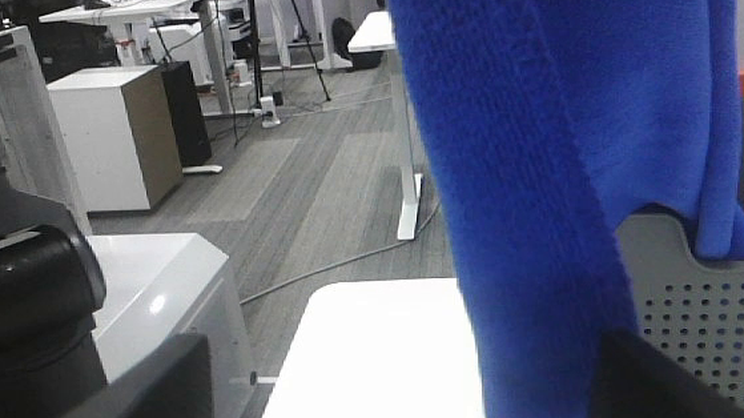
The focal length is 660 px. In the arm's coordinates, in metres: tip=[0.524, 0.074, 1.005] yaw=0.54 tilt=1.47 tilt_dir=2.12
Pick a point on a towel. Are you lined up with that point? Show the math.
Towel: pixel (547, 204)
Spot straight below the gripper: below the image
Gap right in the image ≈ 0.031 m
Gap up in the image ≈ 0.012 m
Image right, in the arm's axes = (cos(yaw), sin(yaw)) = (cos(0.54), sin(0.54)) = (0.858, 0.514)
Image up, in the arm's axes = (-sin(yaw), cos(yaw)) = (-0.514, 0.858)
Move = gap right × image right + gap up × image up = 0.031 × (0.858, 0.514) + 0.012 × (-0.514, 0.858) = (0.020, 0.026) m
New position = tip + move = (0.524, 0.074) + (0.020, 0.026) = (0.544, 0.100) m
Distance to move = √(0.020² + 0.026²) = 0.033 m
Lined up (within 0.02 m)? 0.033 ≥ 0.02, so no
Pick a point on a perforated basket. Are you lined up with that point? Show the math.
Perforated basket: pixel (724, 310)
Spot straight below the gripper: below the image
Gap right in the image ≈ 0.159 m
Gap up in the image ≈ 0.197 m
Image right, in the arm's axes = (cos(yaw), sin(yaw)) = (cos(0.54), sin(0.54)) = (0.858, 0.514)
Image up, in the arm's axes = (-sin(yaw), cos(yaw)) = (-0.514, 0.858)
Move = gap right × image right + gap up × image up = 0.159 × (0.858, 0.514) + 0.197 × (-0.514, 0.858) = (0.035, 0.251) m
New position = tip + move = (0.524, 0.074) + (0.035, 0.251) = (0.559, 0.325) m
Distance to move = √(0.035² + 0.251²) = 0.253 m
Lined up (within 0.02 m)? 0.253 ≥ 0.02, so no
